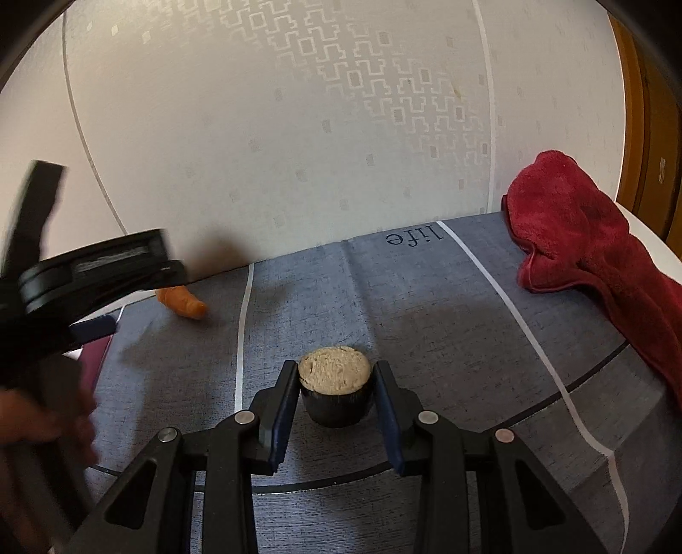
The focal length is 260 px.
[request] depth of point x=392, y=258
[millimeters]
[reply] From where the picture was taken, point x=392, y=258 is about 221 millimeters away.
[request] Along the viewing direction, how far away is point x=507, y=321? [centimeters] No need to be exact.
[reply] Looking through the camera, point x=507, y=321 is about 15 centimeters away.
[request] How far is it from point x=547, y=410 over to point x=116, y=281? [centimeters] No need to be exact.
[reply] Point x=116, y=281 lies at a distance from point x=547, y=410 of about 24 centimeters.
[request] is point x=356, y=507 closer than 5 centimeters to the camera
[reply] nope
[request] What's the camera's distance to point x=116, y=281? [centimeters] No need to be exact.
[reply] Seen from the camera, point x=116, y=281 lies at a depth of 10 centimeters.
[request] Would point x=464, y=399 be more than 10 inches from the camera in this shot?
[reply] nope
